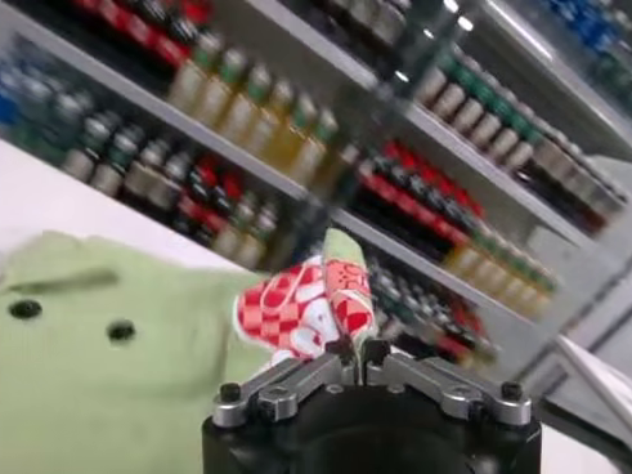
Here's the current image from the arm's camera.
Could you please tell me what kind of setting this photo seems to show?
In front of shelves of bottled drinks
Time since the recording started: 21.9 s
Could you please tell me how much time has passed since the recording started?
21.9 seconds have passed since the recording started.
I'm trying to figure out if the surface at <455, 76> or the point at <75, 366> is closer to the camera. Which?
The point at <75, 366>
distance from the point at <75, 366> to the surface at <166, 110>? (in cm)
92.3 centimetres
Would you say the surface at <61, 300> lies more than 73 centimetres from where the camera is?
No
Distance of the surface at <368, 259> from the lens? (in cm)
146.4 centimetres
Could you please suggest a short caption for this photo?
Gripper holding a piece of fabric
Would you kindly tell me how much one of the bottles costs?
I'm sorry, but the photo doesn't let me tell what a bottle costs.
